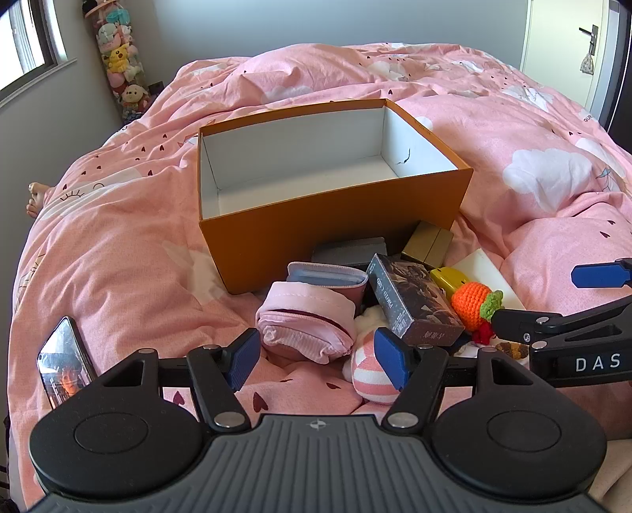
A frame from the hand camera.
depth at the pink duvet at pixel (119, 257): 24.3 cm
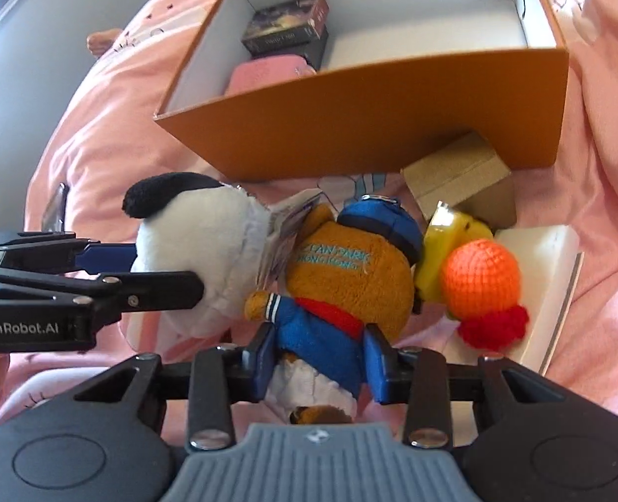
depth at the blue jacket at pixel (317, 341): 11.8 cm
